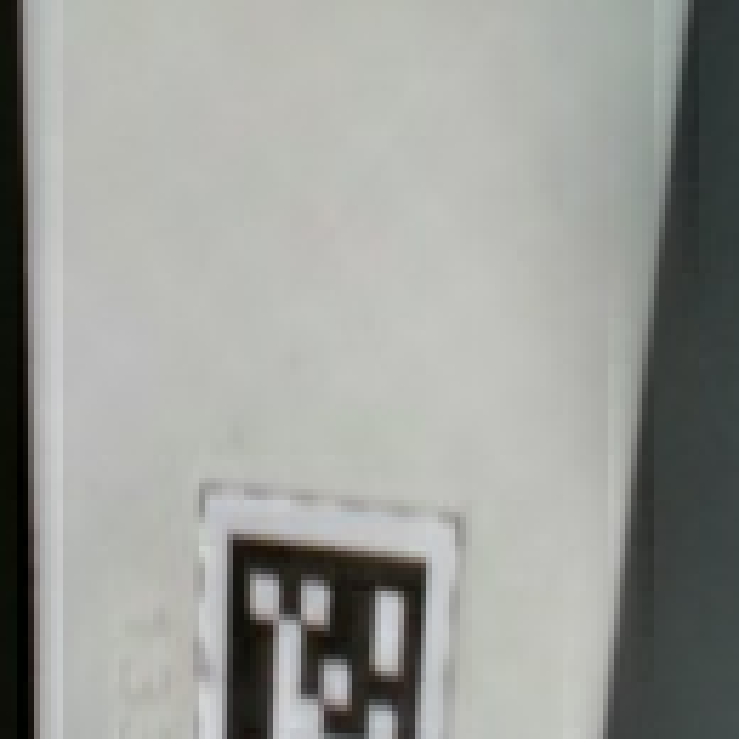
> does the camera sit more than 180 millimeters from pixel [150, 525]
no
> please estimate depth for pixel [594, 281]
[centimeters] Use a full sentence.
From the viewpoint of this photo, pixel [594, 281] is 8.6 centimeters away.
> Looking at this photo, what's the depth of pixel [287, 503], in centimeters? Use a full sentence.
In this image, the depth of pixel [287, 503] is roughly 8.8 centimeters.
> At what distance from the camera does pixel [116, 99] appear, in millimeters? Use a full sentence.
The distance from the camera to pixel [116, 99] is 81 millimeters.
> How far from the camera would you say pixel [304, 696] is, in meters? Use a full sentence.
Relative to the camera, pixel [304, 696] sits at a depth of 0.091 meters.
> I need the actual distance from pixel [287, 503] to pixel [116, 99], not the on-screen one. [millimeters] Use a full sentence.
Pixel [287, 503] and pixel [116, 99] are 27 millimeters apart.
